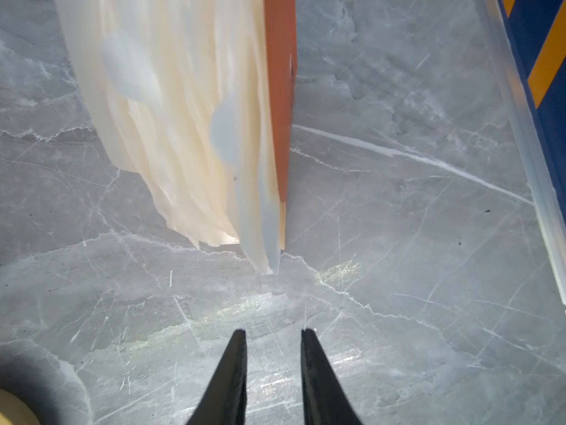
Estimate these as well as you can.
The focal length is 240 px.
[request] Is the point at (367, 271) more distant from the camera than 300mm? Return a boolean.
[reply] False
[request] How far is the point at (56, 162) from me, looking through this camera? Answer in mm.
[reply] 177mm
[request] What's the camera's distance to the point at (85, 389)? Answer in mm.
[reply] 185mm
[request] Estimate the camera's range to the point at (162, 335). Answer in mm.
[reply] 184mm
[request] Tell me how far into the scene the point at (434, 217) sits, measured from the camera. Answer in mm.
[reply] 182mm
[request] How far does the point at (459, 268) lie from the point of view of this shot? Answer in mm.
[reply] 184mm
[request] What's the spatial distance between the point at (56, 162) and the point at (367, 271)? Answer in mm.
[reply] 249mm
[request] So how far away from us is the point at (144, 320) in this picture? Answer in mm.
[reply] 183mm
